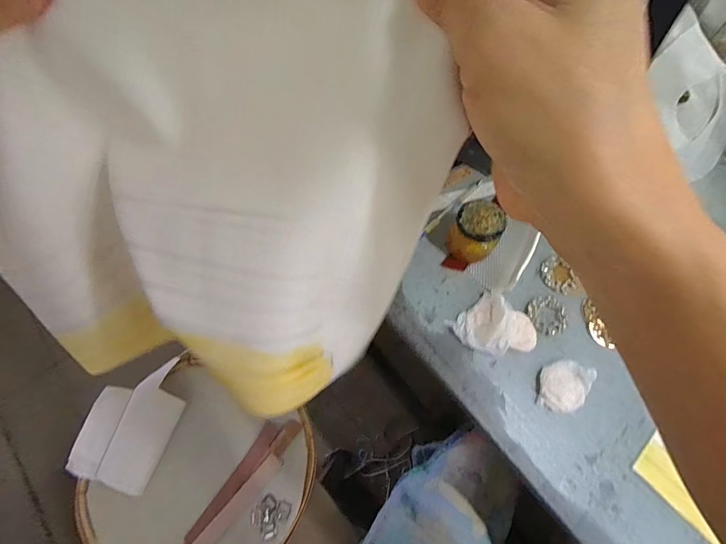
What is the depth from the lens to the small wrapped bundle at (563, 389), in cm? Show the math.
Opposite edges: (537, 378), (596, 378)
Actual span parallel to the image plane ≈ 6.9 cm
Span in pixels = 596 - 537 = 59 px
Focal length ≈ 380 px
Distance = focal length × actual span / span in pixels = 380 × 6.9 / 59 = 44.4 cm
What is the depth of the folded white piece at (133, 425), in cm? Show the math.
Opposite edges: (178, 356), (114, 490)
Actual span parallel to the image plane ≈ 24.0 cm
Span in pixels = √((178 - 114)² + (490 - 356)²) = 148 px
Distance = focal length × actual span / span in pixels = 380 × 24.0 / 148 = 61.6 cm
